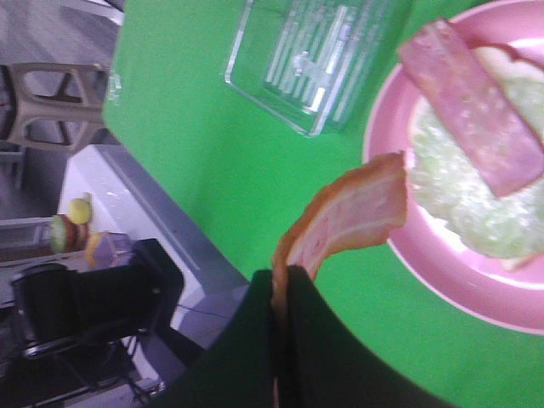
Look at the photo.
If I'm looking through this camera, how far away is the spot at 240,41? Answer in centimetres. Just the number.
42

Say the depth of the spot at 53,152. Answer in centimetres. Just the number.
249

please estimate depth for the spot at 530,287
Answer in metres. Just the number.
0.29

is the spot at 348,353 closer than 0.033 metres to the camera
nope

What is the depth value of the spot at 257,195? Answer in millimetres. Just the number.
468

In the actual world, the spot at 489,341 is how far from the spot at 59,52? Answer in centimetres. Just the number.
278

